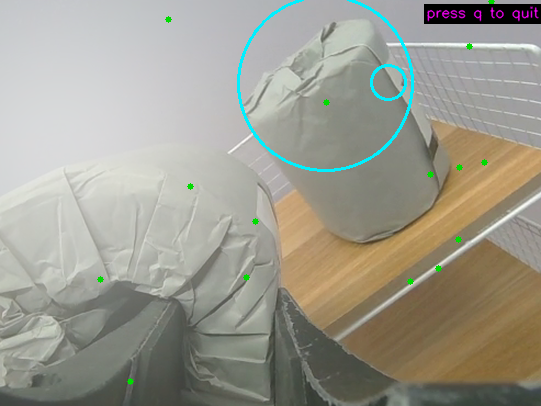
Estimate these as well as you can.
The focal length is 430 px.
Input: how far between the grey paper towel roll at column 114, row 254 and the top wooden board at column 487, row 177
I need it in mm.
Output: Roughly 232 mm
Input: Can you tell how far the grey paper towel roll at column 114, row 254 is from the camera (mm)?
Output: Roughly 116 mm
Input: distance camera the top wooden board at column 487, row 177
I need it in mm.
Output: Roughly 265 mm
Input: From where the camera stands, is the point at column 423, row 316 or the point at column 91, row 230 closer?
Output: The point at column 91, row 230
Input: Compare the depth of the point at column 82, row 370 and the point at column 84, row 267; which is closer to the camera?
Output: The point at column 82, row 370
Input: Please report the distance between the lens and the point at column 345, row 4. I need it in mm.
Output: Roughly 418 mm
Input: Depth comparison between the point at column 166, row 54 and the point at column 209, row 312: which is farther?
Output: The point at column 166, row 54
